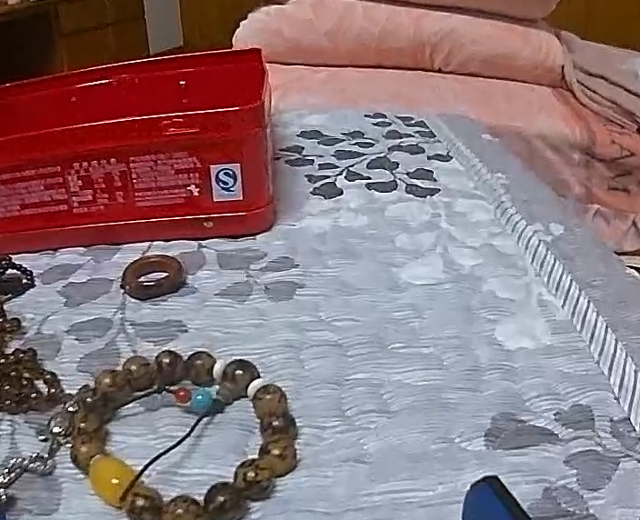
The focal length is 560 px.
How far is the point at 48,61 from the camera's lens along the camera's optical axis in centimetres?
213.0

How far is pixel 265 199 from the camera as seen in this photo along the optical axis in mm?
291

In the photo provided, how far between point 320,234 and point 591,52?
3.355 ft

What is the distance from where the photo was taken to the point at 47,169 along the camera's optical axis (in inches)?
10.38

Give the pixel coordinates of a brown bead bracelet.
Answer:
(183, 435)

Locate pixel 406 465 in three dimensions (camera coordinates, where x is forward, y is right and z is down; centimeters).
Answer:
(15.7, 2.7, 6.0)

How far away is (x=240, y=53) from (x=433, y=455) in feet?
1.284

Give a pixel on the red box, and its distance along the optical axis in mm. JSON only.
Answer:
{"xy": [87, 171], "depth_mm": 267}

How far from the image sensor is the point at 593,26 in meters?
2.878

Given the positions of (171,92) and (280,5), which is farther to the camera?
(280,5)

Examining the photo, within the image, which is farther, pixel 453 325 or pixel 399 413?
pixel 453 325

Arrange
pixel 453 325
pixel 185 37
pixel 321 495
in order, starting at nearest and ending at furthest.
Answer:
pixel 321 495 < pixel 453 325 < pixel 185 37

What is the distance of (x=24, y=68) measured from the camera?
213.8 cm

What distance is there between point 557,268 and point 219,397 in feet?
0.590

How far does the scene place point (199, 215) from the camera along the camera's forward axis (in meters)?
0.286

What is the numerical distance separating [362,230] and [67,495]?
0.658 ft

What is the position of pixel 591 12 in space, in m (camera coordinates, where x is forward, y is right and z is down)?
(2.837, 1.660, -1.508)

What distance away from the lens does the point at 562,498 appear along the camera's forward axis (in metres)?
0.143

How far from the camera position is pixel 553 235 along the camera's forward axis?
296 mm
